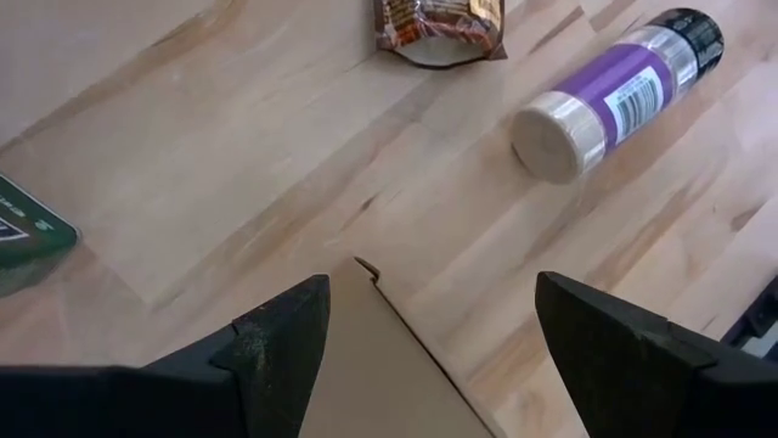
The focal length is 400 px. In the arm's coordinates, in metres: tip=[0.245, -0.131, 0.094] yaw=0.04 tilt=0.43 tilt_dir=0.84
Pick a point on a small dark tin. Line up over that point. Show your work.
Small dark tin: pixel (24, 237)
Where the gripper would land: (351, 251)
Gap right in the image: about -0.127 m
Gap up in the image: about 0.012 m
Image right, in the arm's axes = (cos(yaw), sin(yaw)) = (cos(0.04), sin(0.04)) = (0.999, 0.040)
Image up, in the arm's axes = (-sin(yaw), cos(yaw)) = (-0.040, 0.999)
Move = gap right * image right + gap up * image up = -0.127 * (0.999, 0.040) + 0.012 * (-0.040, 0.999) = (-0.127, 0.007) m
Goal = tip + move = (0.245, -0.131) + (-0.127, 0.007) = (0.118, -0.124) m
Distance to move = sqrt((-0.127)^2 + 0.007^2) = 0.127 m
Lined up to begin with (within 0.02 m)? 0.127 >= 0.02, so no
